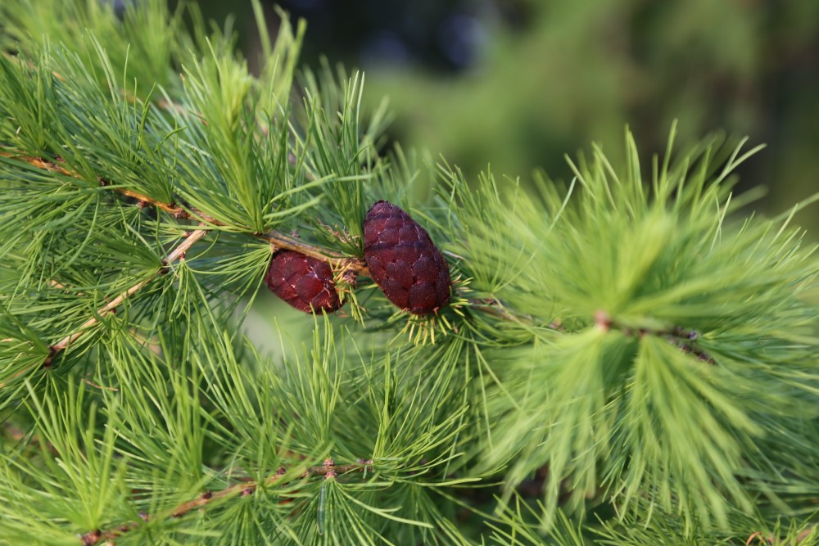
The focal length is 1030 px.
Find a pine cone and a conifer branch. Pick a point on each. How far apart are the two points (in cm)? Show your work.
Pine cone: pixel (404, 260), depth ≈ 22.6 cm
Conifer branch: pixel (124, 295), depth ≈ 22.4 cm
Difference across the image ≈ 6.2 cm
Depth difference = 22.6 − 22.4 = 0.2 cm
Distance = √(difference across the image² + depth difference²) = √(6.2² + 0.2²) = 6.2 cm
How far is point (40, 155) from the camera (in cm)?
22.0
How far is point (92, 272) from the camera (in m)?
0.24
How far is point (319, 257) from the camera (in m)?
0.24
